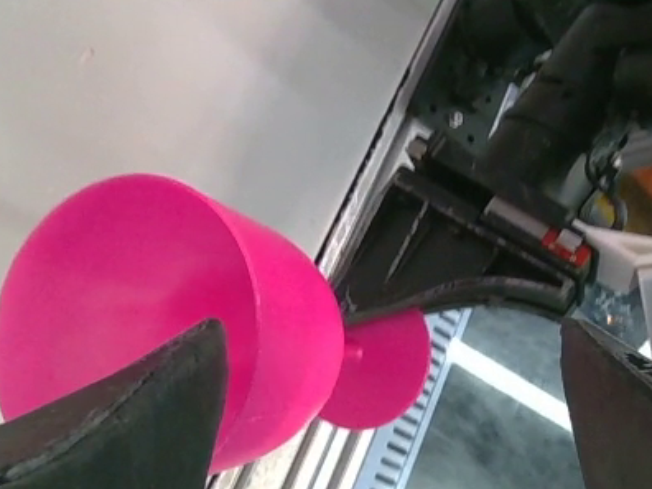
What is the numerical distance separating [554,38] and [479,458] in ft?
1.007

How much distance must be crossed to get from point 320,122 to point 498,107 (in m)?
0.160

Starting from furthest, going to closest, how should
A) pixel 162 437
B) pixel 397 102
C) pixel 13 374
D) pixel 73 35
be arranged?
pixel 397 102, pixel 73 35, pixel 13 374, pixel 162 437

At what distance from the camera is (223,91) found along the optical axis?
41.7cm

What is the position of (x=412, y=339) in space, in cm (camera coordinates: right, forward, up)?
(4.1, 30.0, -4.5)

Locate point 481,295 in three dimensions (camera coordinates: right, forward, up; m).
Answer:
(0.070, 0.283, -0.023)

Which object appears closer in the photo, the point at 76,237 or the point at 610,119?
the point at 76,237

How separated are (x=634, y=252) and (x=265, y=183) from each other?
0.243m

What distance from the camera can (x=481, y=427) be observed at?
478 millimetres

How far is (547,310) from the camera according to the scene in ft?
0.893

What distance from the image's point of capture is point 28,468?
7.3cm

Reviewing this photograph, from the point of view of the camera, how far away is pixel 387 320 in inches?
11.99

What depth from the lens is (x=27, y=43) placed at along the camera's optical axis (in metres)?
0.370

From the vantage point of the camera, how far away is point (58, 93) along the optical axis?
0.374 meters

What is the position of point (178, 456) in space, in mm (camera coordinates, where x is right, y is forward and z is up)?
(-26, 118, -38)

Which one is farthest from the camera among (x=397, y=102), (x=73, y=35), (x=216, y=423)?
(x=397, y=102)

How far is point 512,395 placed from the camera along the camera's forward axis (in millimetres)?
494

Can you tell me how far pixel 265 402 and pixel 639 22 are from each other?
0.721 ft

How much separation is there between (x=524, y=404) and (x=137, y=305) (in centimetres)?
38.9

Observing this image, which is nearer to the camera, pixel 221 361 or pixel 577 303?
pixel 221 361

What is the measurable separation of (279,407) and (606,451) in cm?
9.1

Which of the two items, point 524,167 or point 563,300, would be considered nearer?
point 563,300

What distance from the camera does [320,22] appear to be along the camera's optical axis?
45.4 cm
